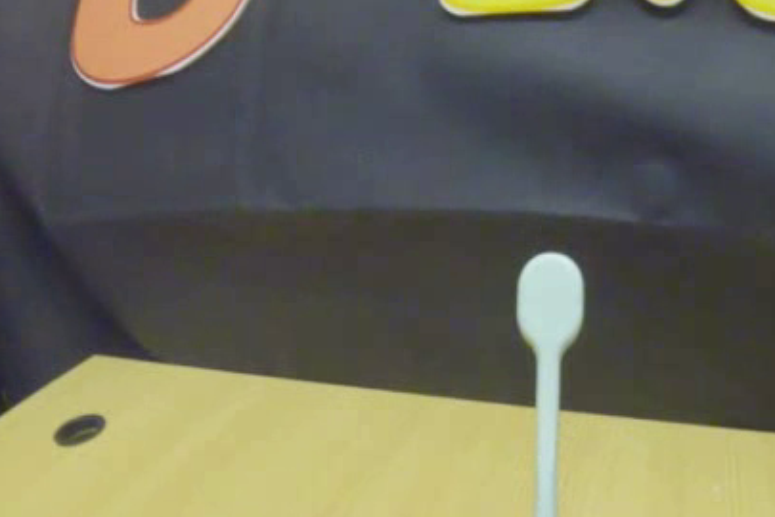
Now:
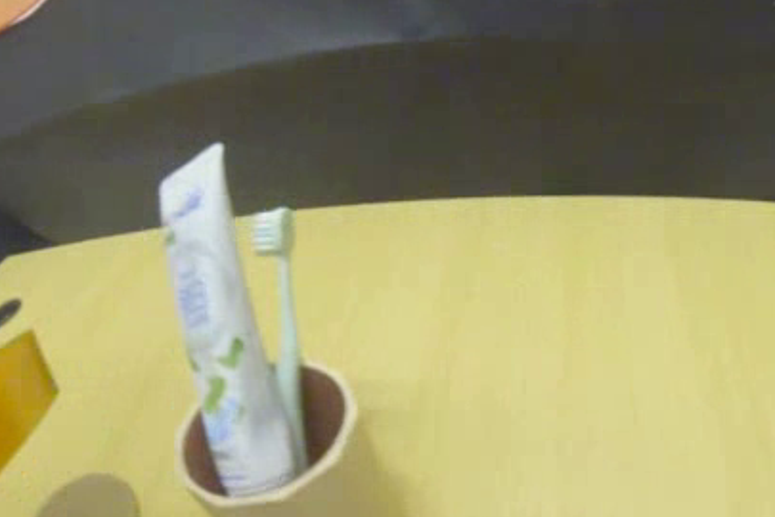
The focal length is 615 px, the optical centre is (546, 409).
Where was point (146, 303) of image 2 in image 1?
[269, 478]
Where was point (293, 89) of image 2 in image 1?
[496, 253]
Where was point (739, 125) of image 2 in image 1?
out of view
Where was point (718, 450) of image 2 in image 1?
out of view
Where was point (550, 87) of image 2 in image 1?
out of view
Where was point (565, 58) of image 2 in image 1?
out of view
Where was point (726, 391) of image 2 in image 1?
out of view
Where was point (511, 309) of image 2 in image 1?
out of view
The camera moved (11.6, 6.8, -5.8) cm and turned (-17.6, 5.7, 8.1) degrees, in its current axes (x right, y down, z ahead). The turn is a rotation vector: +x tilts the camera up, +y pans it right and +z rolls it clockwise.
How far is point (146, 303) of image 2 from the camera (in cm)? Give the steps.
Match in image 1: (269, 478)
Lens distortion: too large to triangulate
Depth by eye ≈ 47.6 cm
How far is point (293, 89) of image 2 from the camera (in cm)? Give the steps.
Match in image 1: (496, 253)
Lens distortion: too large to triangulate
Depth by eye ≈ 44.5 cm
